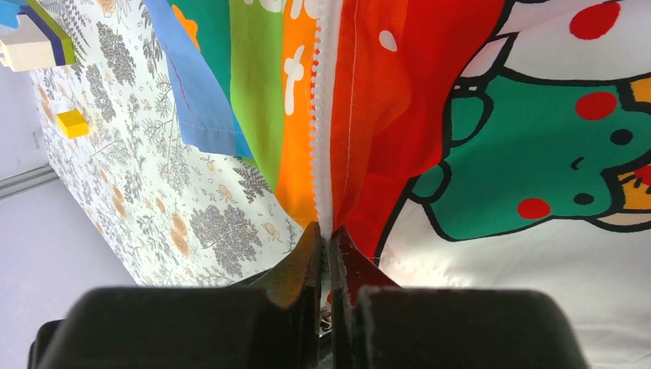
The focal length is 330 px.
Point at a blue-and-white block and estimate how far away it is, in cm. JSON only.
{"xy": [31, 47], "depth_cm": 34.3}
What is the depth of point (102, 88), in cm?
36.7
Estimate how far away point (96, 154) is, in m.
0.490
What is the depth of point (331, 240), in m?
0.119
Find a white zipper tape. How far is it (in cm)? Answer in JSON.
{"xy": [324, 137], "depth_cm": 11.8}
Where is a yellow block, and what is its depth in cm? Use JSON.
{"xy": [73, 123], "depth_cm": 44.2}
